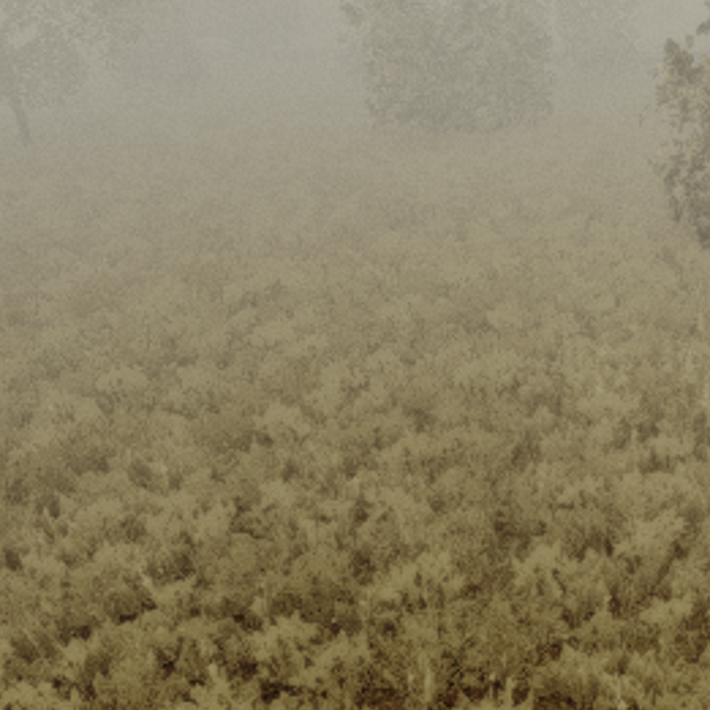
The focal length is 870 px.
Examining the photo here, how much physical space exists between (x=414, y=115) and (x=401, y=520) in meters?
21.5

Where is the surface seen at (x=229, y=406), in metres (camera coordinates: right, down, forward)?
(-1.33, 0.63, 9.95)

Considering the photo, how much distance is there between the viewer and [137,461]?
9.98m

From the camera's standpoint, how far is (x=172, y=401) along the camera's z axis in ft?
37.0

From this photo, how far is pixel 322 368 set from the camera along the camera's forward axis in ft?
35.5

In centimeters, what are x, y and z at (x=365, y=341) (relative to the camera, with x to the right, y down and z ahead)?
(19, -11, 1161)

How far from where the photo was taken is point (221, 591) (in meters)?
7.20

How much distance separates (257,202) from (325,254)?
5151mm

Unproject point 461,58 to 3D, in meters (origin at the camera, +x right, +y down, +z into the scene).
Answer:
(3.05, -7.71, 25.40)

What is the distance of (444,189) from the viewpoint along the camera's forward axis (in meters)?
19.3

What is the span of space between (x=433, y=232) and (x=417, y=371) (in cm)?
738

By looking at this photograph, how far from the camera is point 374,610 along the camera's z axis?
6796mm

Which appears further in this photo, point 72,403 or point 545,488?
point 72,403

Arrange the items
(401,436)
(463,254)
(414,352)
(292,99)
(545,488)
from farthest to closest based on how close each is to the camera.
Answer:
(292,99) → (463,254) → (414,352) → (401,436) → (545,488)

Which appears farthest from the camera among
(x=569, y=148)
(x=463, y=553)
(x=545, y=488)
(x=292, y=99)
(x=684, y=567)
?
(x=292, y=99)

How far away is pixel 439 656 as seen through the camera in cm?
587

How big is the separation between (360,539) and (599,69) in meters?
28.2

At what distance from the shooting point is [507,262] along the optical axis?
46.5ft

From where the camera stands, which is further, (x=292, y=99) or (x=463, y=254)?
(x=292, y=99)

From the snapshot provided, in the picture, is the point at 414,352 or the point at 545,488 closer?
the point at 545,488

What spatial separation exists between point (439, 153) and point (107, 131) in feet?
46.8

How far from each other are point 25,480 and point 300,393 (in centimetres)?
302
